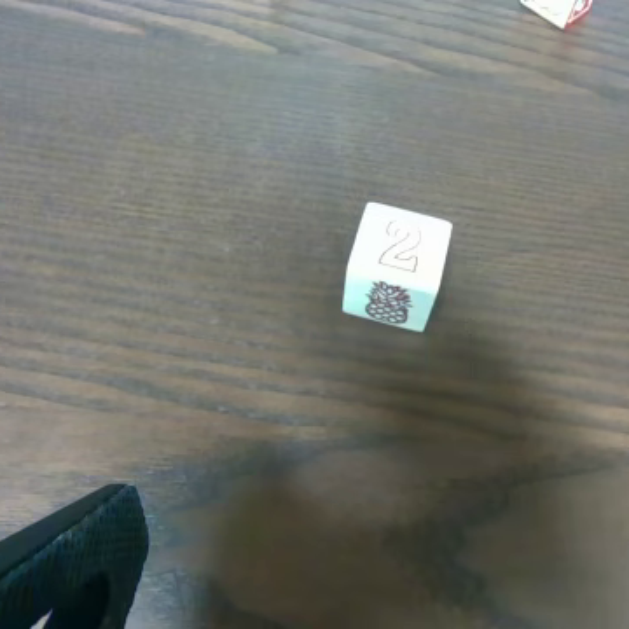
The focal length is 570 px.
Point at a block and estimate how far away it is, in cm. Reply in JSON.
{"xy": [399, 255], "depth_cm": 18.2}
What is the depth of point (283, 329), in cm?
20.0
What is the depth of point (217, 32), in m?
0.27
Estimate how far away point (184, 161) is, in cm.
22.8
